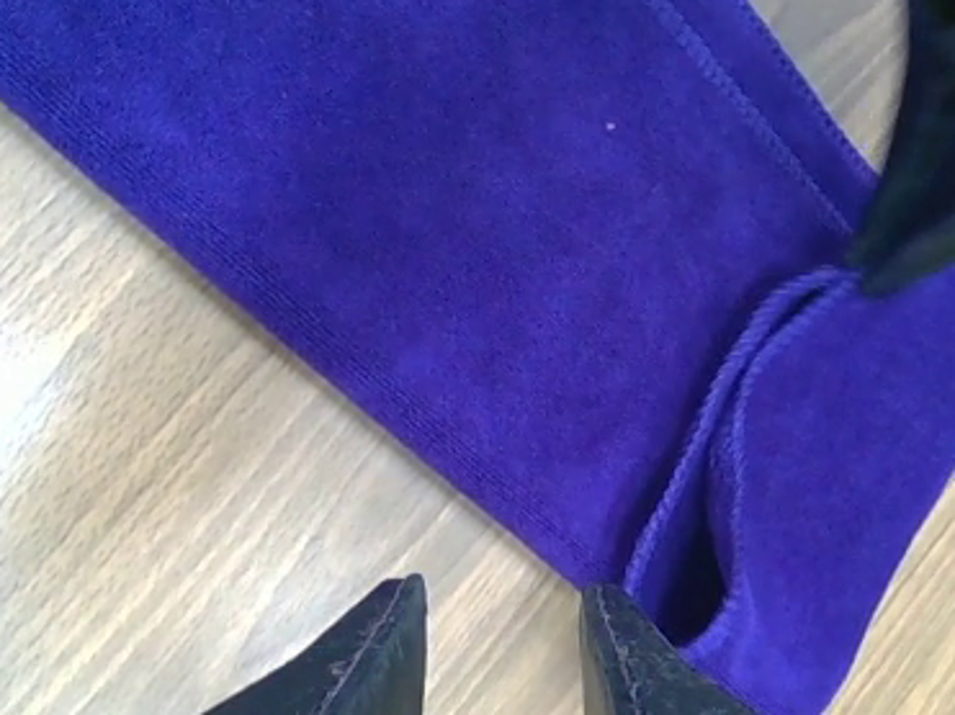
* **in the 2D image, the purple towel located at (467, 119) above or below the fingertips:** above
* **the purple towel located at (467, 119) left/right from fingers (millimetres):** 12 left
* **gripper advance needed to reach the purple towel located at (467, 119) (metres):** 0.150
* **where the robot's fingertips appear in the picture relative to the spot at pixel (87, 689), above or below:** above
